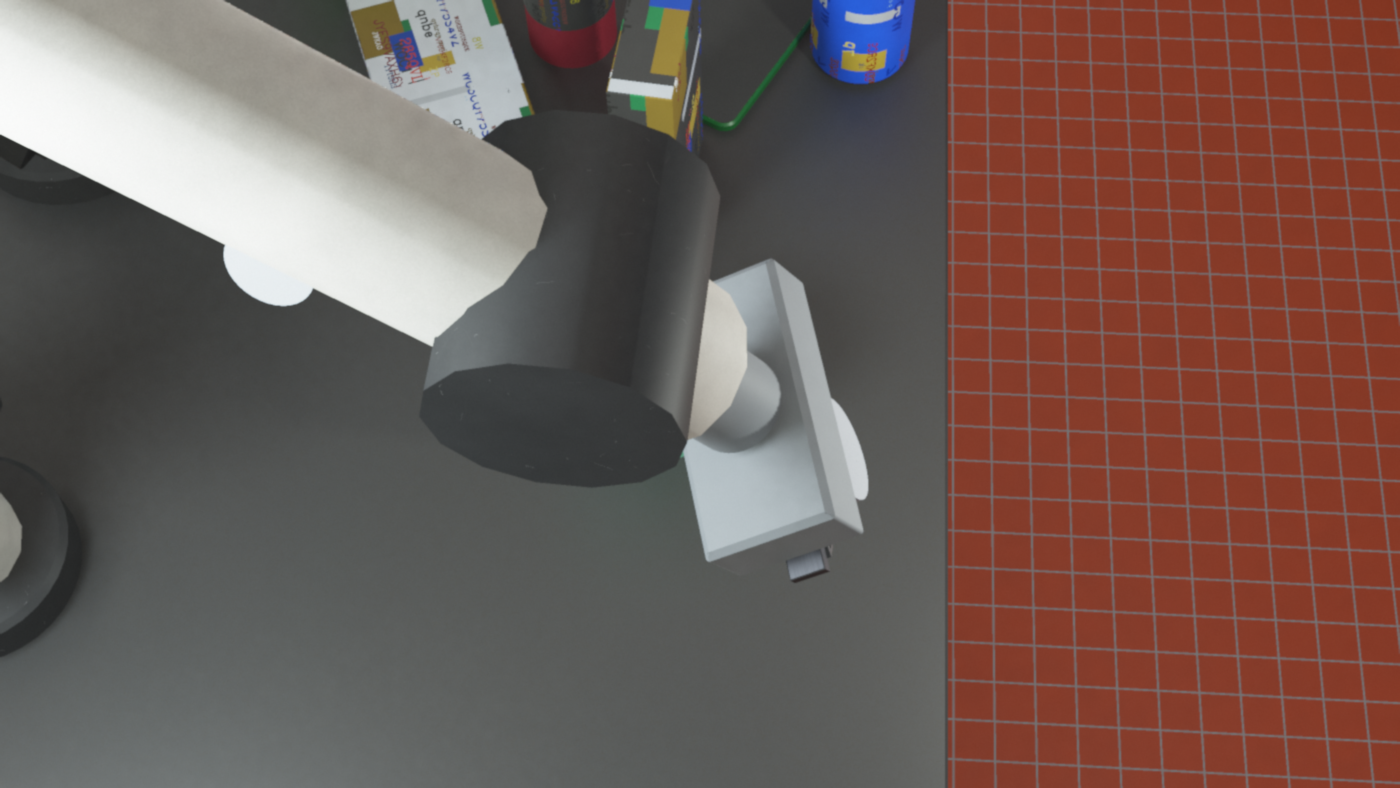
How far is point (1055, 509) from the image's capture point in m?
2.111

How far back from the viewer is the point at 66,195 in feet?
4.059

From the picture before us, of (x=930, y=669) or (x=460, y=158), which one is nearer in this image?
(x=460, y=158)

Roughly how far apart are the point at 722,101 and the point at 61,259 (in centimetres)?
43.8

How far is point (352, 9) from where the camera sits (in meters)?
1.271

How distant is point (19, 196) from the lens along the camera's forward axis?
4.089 ft

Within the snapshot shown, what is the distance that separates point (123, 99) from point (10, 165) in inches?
27.18

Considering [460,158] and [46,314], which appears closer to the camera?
[460,158]

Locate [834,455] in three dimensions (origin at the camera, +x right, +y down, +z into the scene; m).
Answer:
(0.055, 0.025, 0.788)

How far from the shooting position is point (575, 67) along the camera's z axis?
1.296 meters

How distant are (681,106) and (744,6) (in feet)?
0.691

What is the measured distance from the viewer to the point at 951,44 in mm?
2405

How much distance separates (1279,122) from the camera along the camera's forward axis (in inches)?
92.31

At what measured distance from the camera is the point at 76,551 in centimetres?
112.2

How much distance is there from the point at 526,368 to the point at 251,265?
0.347m

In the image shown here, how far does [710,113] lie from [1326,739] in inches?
43.51

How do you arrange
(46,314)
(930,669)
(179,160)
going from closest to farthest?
(179,160), (930,669), (46,314)

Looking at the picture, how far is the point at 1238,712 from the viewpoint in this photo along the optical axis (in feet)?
6.570

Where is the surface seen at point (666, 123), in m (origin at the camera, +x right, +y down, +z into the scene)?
(-0.019, -0.154, 1.098)

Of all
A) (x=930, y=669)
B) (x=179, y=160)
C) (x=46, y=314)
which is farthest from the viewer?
(x=46, y=314)

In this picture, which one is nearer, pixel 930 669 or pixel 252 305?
pixel 930 669

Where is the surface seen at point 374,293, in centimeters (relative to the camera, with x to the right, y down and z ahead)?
(-10.7, -3.3, 63.2)

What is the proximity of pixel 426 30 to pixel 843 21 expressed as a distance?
27.3cm
